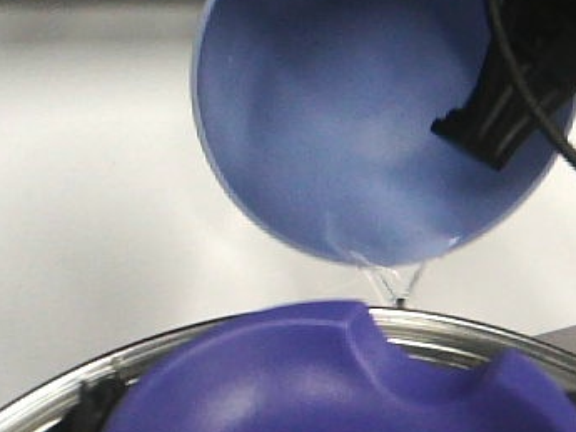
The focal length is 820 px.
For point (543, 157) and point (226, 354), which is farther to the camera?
point (543, 157)

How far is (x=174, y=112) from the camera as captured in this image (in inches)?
18.83

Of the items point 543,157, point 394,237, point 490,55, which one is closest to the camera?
point 490,55

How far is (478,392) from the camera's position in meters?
0.099

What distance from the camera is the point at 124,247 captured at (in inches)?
19.45

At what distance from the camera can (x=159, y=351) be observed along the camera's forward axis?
145 millimetres

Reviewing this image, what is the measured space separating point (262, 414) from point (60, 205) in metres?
0.388

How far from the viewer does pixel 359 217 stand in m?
0.325

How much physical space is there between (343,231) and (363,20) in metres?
0.082

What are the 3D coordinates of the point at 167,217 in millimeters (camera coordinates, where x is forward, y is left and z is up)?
(499, 72, -1)

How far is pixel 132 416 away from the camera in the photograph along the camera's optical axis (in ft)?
0.314

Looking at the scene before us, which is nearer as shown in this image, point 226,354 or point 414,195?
point 226,354

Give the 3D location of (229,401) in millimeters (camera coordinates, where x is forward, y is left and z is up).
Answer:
(101, 7, -22)

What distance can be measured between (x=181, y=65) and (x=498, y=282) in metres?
0.311

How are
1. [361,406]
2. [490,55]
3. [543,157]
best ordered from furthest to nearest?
[543,157] → [490,55] → [361,406]

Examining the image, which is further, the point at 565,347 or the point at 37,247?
the point at 565,347

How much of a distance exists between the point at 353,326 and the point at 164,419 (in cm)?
2.6

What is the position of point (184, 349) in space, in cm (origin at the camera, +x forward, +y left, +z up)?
(10.3, 1.3, -1.6)

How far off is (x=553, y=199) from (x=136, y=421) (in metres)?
0.584

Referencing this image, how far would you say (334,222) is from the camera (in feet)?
1.057

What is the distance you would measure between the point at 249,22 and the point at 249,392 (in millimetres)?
217

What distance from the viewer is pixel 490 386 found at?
0.099 m

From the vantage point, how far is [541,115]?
0.734 feet
